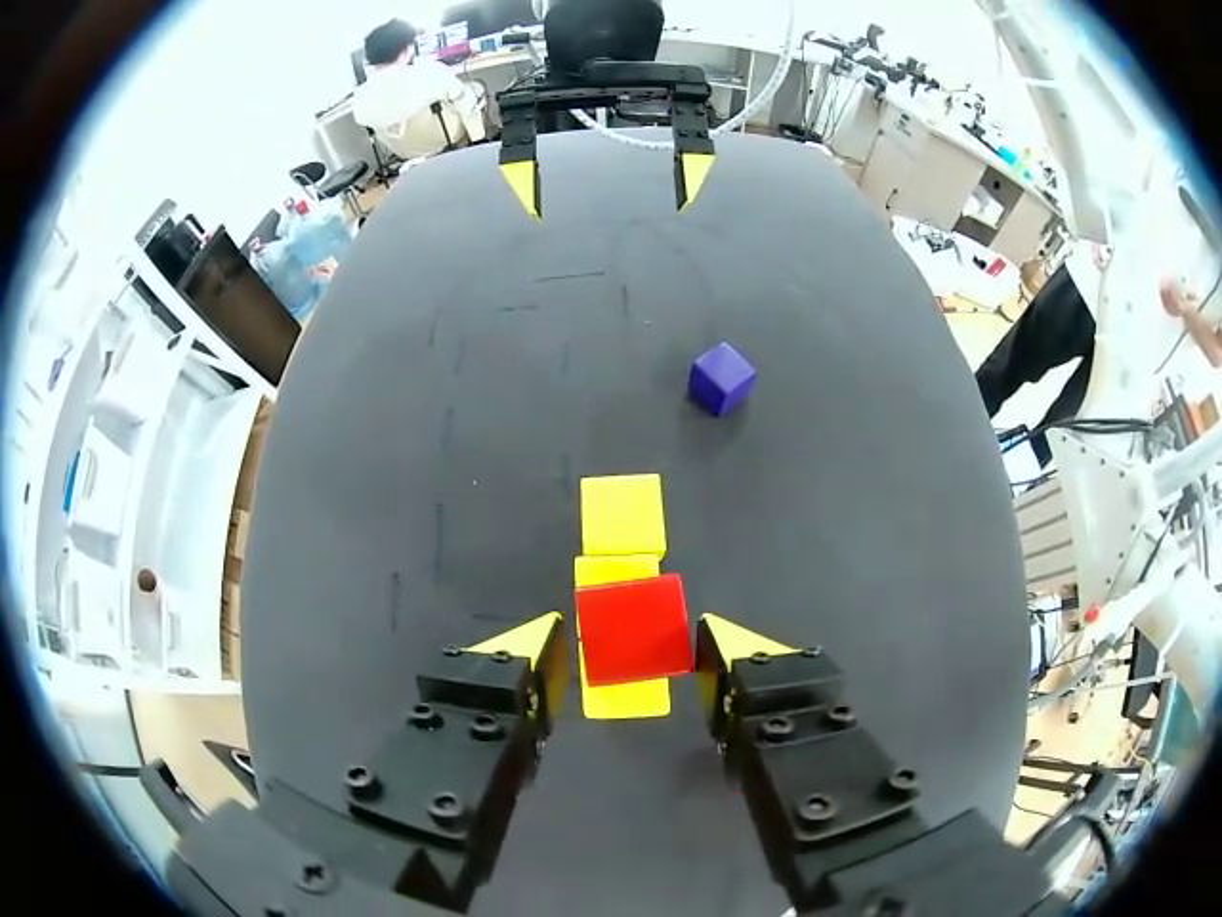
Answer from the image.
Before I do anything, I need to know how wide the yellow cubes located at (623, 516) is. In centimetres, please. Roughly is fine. 3
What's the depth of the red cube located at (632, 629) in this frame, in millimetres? 109
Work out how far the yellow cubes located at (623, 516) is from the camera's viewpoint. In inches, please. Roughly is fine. 6
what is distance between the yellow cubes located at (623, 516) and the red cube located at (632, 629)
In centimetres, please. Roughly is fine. 5
